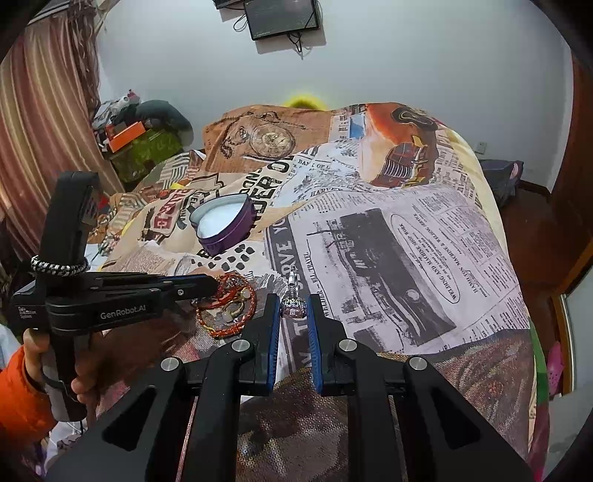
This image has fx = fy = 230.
Operator: Find the distance between the point at <179, 268> and the camera.
1) 2.4 in
2) 1.1 in
3) 11.5 in
4) 5.2 in
Robot: 3
Operator: Any idea how far the point at <179, 268> is from the point at <455, 349>?
1) 5.2 in
2) 8.2 in
3) 20.1 in
4) 12.9 in
Robot: 4
Operator: How much is the distance from the point at <291, 238> to the point at <381, 271>?
1) 14.2 in
2) 3.9 in
3) 7.4 in
4) 2.0 in
Robot: 2
Operator: How long would a straight line from the point at <285, 241> to the point at <446, 247> be?
1) 3.5 in
2) 1.7 in
3) 7.0 in
Robot: 3
